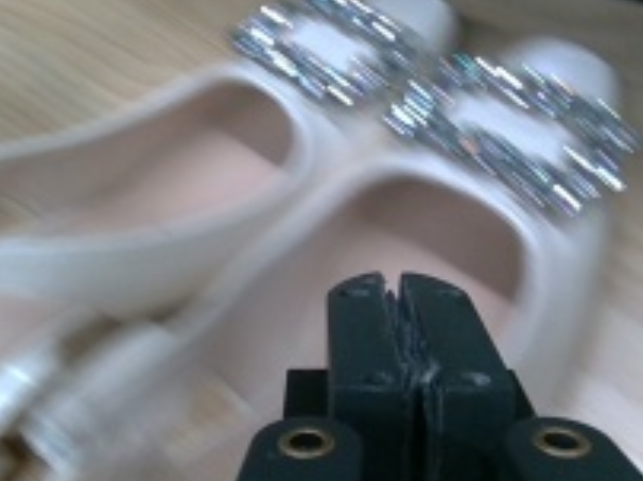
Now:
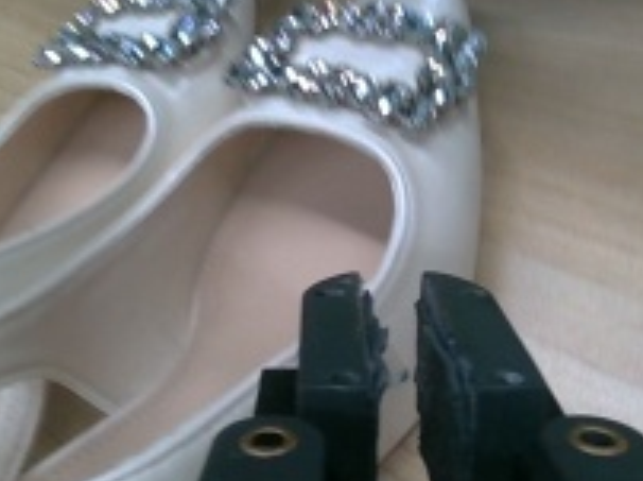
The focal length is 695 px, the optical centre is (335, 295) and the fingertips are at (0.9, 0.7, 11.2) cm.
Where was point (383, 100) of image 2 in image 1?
[532, 177]
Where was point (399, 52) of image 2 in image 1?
[555, 131]
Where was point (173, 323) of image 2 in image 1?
[294, 336]
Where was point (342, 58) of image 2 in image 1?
[498, 126]
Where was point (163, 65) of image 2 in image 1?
[325, 86]
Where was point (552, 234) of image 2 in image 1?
out of view
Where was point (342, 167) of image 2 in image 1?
[479, 226]
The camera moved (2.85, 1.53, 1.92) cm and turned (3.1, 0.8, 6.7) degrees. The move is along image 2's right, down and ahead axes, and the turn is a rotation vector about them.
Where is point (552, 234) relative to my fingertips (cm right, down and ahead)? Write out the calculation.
Match in image 1: out of view, so can't triangulate
Estimated depth: about 17.0 cm
Right of the camera = (x - centre x) * depth / focal length = (552 - 335) * 17.0 / 695 = 5.3 cm
Down from the camera = (y - centre y) * depth / focal length = (234 - 295) * 17.0 / 695 = -1.5 cm
Offset = (right, down, depth) - fingertips = (5.3, -1.5, 17.0) - (0.9, 0.7, 11.2) = (4.4, -2.2, 5.8) cm
Between the fingers? no
